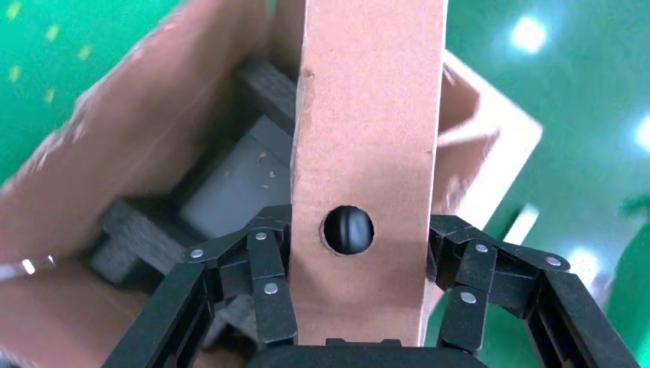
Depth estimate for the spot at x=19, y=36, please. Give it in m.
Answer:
I'd estimate 0.462 m.
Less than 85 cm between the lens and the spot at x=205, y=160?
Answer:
yes
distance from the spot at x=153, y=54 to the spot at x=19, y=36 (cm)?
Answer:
roughly 31.6 cm
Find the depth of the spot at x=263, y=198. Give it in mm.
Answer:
About 533 mm.
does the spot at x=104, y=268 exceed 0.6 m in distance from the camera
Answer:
no
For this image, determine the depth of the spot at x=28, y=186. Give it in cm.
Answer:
It's 28.0 cm away.
